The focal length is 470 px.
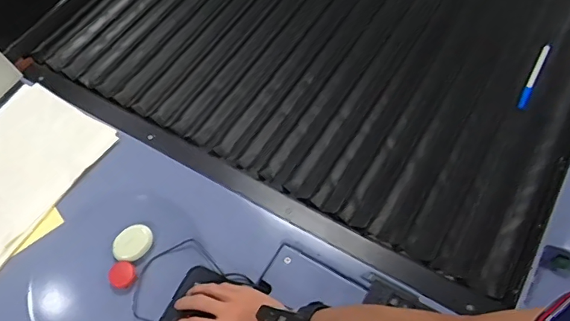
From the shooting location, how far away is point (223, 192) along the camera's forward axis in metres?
0.73

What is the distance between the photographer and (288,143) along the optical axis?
0.78 metres

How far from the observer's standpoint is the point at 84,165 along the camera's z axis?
77.2 cm

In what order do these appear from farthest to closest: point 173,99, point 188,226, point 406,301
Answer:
point 173,99 → point 188,226 → point 406,301

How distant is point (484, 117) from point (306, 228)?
35.4cm

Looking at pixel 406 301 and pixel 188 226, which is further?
pixel 188 226

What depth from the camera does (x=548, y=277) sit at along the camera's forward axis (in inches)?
26.07

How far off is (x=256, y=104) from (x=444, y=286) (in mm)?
426

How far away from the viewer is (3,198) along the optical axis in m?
0.73

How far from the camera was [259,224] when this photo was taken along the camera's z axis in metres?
0.70

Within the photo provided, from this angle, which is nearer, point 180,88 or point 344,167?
point 344,167

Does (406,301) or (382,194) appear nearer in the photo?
(406,301)

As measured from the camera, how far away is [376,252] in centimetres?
66.7

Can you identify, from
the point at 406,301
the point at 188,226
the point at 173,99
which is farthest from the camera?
the point at 173,99

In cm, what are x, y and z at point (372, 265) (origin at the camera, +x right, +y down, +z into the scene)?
(12.3, 14.6, 65.5)

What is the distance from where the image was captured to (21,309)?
2.154ft

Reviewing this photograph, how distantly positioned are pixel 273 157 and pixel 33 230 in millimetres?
389

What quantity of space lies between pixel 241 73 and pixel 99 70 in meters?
0.27

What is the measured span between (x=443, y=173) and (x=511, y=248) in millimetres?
144

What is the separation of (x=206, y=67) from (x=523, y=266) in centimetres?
61.0

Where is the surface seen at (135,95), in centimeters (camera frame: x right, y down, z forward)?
(-27.0, -11.7, 84.4)

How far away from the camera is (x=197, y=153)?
771 mm

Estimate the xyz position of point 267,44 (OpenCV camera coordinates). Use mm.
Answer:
(-33, -220, 894)
